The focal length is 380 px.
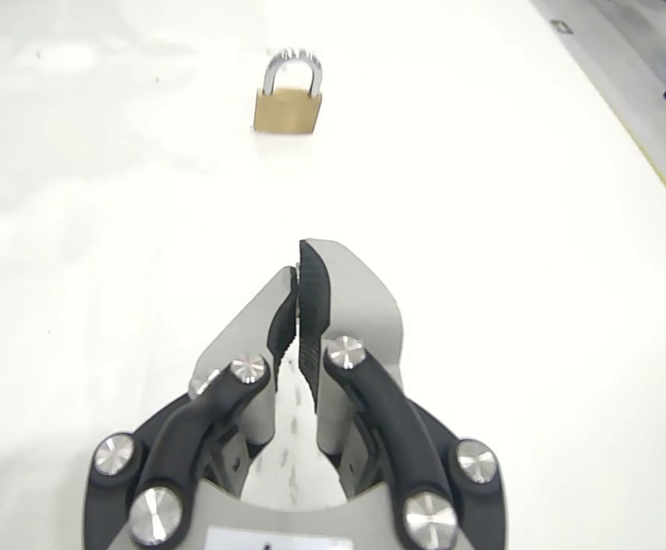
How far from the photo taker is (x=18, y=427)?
15.2 centimetres

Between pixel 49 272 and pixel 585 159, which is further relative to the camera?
pixel 585 159

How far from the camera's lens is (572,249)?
0.29 m

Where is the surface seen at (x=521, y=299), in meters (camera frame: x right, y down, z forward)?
(0.120, 0.014, 0.255)

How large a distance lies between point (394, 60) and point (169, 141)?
0.713ft

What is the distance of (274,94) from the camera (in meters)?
0.24

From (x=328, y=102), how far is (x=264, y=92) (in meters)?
0.07

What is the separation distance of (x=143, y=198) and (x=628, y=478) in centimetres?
32.3

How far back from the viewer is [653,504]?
21.9 centimetres

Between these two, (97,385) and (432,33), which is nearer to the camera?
(97,385)

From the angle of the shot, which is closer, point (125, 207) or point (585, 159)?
point (125, 207)

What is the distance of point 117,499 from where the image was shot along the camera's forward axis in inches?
2.40

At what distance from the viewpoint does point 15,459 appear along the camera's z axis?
14.6 cm

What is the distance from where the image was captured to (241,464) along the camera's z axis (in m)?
0.09

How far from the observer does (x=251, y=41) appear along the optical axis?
0.992 ft

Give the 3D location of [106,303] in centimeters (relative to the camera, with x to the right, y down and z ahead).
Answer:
(-12.0, 1.5, 18.5)

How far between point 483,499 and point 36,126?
30.5cm
